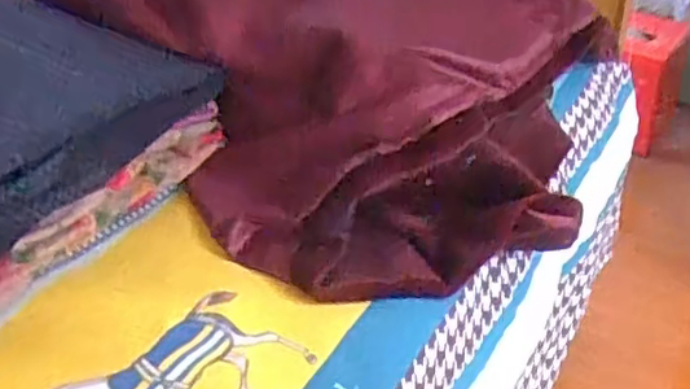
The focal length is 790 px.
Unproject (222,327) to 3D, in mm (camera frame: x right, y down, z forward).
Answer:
(-91, 104, 644)

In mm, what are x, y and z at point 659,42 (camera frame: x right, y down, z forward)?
(689, -337, 1650)

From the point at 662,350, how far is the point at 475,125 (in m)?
0.765

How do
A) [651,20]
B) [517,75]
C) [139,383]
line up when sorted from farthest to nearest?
[651,20], [517,75], [139,383]

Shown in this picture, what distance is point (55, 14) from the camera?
0.857m

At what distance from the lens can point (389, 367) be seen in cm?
64.8

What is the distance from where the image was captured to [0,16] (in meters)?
0.832

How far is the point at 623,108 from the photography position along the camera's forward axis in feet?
3.234

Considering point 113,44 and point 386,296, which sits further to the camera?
point 113,44

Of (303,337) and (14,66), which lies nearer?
(303,337)

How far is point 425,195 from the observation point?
708 millimetres

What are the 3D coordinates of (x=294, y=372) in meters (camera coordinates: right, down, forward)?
(-0.036, 0.138, 0.628)

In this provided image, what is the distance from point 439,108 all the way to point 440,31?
0.146 metres

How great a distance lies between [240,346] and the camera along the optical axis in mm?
635

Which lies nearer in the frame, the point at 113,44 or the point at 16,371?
the point at 16,371

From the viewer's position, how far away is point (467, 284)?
72.1 centimetres

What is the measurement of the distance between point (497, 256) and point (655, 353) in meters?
0.674

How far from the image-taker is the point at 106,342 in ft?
2.147

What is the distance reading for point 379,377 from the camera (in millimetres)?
639

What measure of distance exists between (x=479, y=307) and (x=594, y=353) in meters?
0.626

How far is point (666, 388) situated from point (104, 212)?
0.922 metres

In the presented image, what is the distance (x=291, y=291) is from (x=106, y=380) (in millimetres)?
152

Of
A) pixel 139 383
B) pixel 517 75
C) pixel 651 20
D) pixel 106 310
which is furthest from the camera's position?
pixel 651 20
